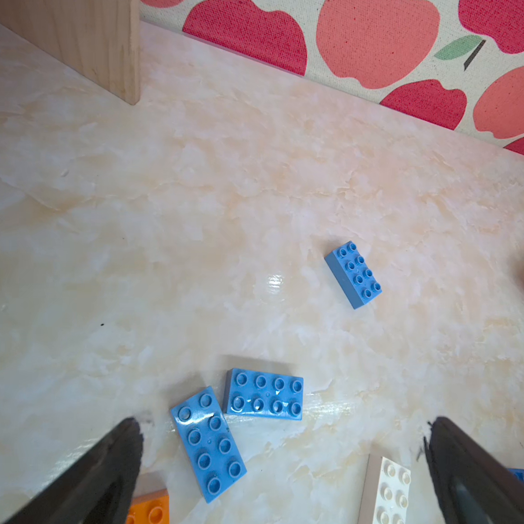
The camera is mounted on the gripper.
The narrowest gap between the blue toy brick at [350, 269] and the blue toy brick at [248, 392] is 10.3 centimeters.
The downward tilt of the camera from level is 60°.
